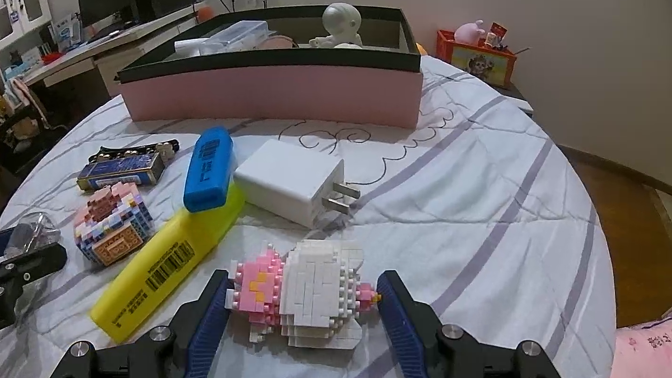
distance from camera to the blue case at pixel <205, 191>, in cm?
12

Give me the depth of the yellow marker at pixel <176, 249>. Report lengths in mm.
126

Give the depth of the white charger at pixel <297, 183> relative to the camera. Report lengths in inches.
6

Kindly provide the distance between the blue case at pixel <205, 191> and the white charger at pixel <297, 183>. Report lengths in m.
0.05

